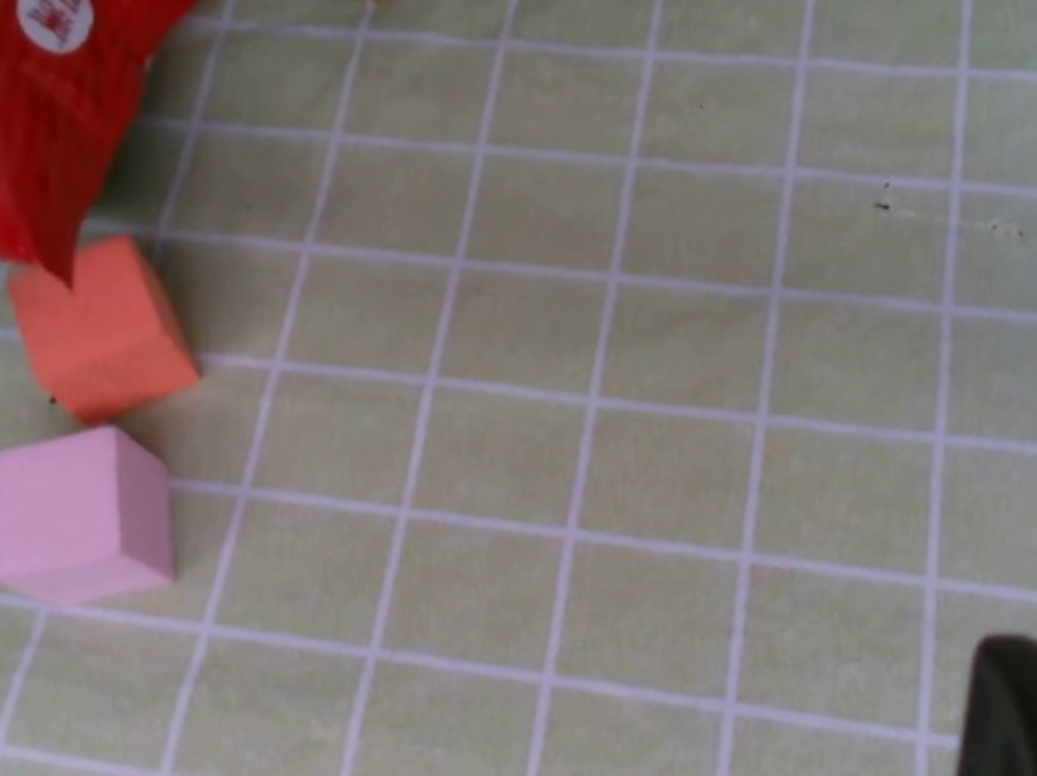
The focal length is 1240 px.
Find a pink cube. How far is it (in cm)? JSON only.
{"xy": [81, 499], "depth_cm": 32.7}
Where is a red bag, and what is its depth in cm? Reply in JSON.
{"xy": [44, 11], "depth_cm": 34.8}
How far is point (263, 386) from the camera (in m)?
0.372
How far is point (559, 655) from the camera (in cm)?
33.4
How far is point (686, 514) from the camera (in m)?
0.345
